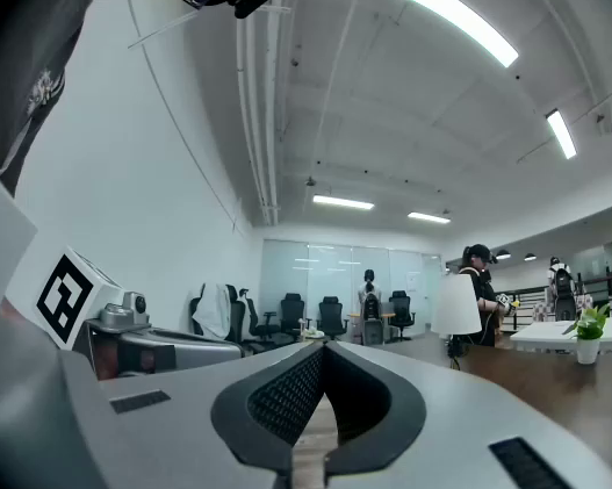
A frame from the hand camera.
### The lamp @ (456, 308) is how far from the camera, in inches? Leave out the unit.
14.5

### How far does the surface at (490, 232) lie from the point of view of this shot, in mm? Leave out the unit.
3027

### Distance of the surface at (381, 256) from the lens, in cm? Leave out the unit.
426.6

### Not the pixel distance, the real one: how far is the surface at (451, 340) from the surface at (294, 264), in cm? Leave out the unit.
368.3

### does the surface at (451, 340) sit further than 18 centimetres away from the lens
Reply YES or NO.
YES.

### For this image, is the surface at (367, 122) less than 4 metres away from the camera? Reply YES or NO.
YES.

